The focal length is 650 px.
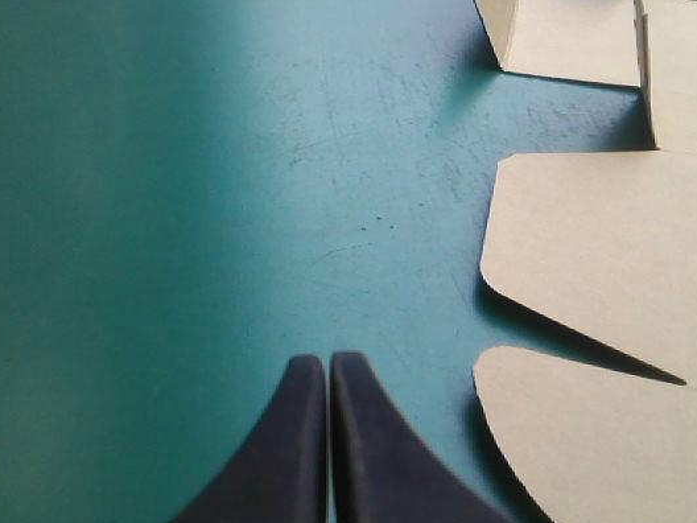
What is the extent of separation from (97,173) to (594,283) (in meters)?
0.32

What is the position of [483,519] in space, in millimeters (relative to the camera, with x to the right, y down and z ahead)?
(14, 27, 70)

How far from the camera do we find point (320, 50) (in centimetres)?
55.6

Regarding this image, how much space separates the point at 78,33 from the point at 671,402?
538mm

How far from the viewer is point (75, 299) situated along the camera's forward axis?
34.8 cm

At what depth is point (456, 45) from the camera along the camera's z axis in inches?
22.23

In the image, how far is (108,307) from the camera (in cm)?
34.5

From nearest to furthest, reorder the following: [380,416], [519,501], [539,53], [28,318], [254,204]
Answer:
[380,416] < [519,501] < [28,318] < [254,204] < [539,53]

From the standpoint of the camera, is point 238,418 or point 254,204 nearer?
point 238,418

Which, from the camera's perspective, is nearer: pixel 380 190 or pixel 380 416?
pixel 380 416

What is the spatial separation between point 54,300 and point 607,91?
42.1cm

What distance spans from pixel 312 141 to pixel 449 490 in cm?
39.9

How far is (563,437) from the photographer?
0.969ft

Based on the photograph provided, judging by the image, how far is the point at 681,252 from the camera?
0.38 m

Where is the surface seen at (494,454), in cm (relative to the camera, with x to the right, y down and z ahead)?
(6.3, 8.3, 29.0)

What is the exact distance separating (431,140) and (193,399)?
0.25 m

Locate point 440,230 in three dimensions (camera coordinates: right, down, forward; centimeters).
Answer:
(5.5, -1.9, 39.3)

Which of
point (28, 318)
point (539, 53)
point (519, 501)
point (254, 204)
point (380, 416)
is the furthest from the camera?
point (539, 53)

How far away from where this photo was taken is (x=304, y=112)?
48.5 cm

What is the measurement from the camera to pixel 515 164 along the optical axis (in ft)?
1.44

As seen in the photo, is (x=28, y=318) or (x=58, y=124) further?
(x=58, y=124)

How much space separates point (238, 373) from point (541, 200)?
0.22m

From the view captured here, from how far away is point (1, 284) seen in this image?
0.35 meters
